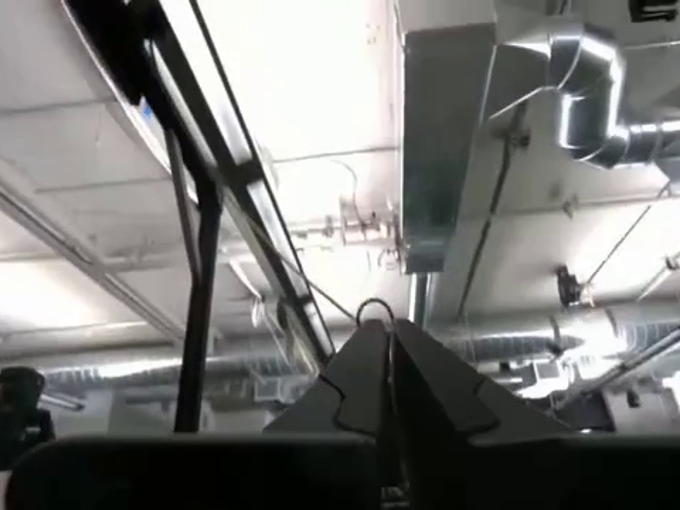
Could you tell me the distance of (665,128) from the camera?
199.8 cm

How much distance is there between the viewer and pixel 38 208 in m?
2.473

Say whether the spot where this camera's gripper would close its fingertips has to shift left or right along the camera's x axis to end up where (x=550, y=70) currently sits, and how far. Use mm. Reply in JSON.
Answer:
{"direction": "right", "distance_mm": 816}

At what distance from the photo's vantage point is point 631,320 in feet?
12.958

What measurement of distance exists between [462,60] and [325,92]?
2.130 ft

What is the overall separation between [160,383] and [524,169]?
383.2 cm

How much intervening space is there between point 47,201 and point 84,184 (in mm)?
255

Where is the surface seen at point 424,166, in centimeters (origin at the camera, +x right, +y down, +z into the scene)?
(38.0, -39.8, 204.8)

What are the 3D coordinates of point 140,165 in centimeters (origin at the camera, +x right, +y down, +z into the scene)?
(-100.2, -45.3, 231.0)

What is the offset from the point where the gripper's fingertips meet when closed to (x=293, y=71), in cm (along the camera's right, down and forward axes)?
(-20.6, -79.3, 181.8)

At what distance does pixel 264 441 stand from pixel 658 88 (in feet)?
8.227

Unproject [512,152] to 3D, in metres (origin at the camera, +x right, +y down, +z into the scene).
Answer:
(0.900, -0.536, 2.361)

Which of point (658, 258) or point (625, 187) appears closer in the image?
point (625, 187)

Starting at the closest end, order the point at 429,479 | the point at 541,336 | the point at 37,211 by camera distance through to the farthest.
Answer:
the point at 429,479, the point at 37,211, the point at 541,336

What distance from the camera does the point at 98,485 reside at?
0.035m

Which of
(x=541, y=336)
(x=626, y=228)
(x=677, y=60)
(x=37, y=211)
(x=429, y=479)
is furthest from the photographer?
(x=541, y=336)

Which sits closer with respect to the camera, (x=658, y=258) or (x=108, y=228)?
(x=108, y=228)

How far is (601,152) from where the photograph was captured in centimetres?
210.8

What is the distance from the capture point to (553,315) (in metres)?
3.972

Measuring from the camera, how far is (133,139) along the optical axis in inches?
85.87

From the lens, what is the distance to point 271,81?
1962mm

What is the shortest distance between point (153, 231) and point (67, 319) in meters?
1.633

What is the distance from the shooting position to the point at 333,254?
10.075ft

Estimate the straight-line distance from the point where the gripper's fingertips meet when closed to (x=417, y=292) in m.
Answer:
3.399

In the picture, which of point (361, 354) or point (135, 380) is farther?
point (135, 380)

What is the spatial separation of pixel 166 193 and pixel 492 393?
104.24 inches

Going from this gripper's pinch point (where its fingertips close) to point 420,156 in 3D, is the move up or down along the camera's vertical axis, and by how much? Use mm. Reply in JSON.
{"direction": "up", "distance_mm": 451}
